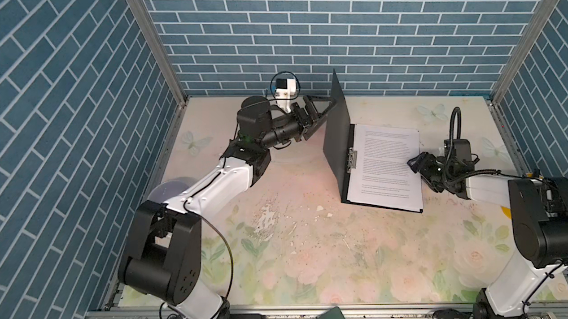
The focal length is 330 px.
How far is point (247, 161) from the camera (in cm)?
63.5
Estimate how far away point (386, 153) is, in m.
1.077
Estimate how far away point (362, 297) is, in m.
0.802
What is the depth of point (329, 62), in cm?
116.4
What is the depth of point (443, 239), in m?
0.900
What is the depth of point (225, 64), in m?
1.171
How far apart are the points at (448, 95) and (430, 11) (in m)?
0.393
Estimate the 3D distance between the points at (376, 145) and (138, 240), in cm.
77.4
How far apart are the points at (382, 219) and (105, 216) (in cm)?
72.8
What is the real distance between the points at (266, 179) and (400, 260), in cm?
43.6
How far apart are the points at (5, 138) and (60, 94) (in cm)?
15.2
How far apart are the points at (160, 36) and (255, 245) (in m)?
0.732
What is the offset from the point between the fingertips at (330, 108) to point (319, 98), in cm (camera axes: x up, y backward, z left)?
1.8, 6.4, 2.5
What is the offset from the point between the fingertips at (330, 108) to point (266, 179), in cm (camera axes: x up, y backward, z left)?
-15.4, 11.1, 13.4
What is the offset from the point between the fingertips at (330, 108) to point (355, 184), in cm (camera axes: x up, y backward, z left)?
-21.7, -19.9, -7.8
